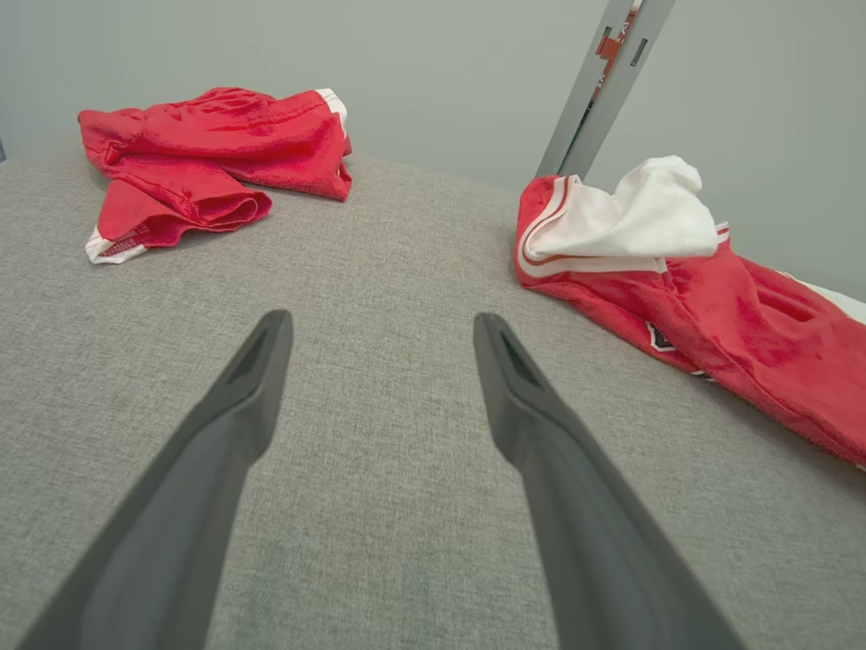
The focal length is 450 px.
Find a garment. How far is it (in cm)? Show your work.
Position in the image: (173, 152)
Endpoints: (109, 185), (348, 145)
Apparent span = √((348 − 109)² + (185 − 145)²) = 242 px
True span ≈ 16.4 cm
Distance from the camera = focal length × true span / apparent span = 450 × 16.4 / 242 = 30.5 cm
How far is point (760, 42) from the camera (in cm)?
56.9
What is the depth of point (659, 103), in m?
0.633
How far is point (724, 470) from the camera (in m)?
0.204
